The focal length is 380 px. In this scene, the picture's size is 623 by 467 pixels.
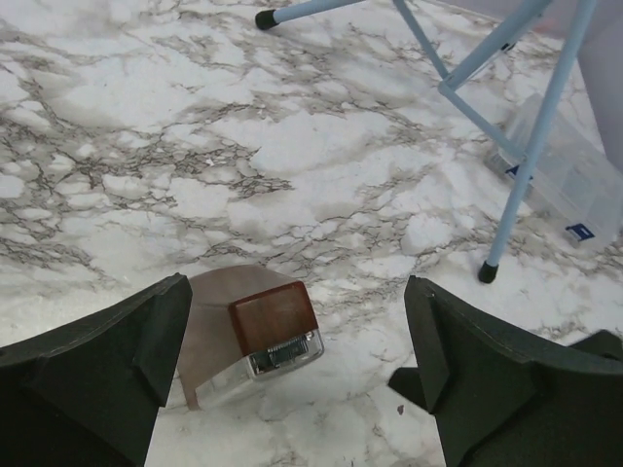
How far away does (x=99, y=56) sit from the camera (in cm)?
38.2

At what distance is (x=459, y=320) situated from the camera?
0.10 metres

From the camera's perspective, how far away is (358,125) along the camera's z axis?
0.47 m

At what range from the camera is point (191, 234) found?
365 mm

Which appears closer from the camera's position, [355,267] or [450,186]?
[355,267]

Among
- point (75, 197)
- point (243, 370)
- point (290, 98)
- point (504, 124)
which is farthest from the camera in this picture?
point (504, 124)

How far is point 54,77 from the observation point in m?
0.36

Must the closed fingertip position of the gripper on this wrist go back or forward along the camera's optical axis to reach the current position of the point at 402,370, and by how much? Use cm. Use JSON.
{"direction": "forward", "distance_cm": 8.7}

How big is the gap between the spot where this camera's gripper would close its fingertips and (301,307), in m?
0.03

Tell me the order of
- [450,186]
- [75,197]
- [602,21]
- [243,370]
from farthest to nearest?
[602,21] > [450,186] > [75,197] > [243,370]

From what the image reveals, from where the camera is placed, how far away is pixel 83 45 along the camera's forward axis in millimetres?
379

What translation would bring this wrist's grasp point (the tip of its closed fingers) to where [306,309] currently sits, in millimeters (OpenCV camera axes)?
(3, 15, 30)

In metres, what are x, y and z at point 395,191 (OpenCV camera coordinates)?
(0.098, -0.057, 0.463)

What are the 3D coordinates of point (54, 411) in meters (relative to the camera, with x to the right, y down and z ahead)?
(-0.050, 0.033, 0.072)

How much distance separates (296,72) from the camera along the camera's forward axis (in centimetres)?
46.0

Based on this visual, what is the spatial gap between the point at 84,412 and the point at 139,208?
0.30 meters

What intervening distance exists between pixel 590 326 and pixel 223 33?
60.6 cm

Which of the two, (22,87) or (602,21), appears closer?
(22,87)

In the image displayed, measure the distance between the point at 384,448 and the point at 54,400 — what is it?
37.0cm

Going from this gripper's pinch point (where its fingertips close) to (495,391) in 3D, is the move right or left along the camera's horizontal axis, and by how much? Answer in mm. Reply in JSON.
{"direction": "right", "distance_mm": 45}

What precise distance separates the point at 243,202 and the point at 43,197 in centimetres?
17.6

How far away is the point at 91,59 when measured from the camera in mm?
377

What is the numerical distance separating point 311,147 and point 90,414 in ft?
1.26

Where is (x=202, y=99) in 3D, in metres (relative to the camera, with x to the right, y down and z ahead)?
(-0.120, -0.149, 0.408)

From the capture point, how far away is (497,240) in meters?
0.44

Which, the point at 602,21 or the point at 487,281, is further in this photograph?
the point at 602,21

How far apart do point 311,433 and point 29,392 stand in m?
0.33
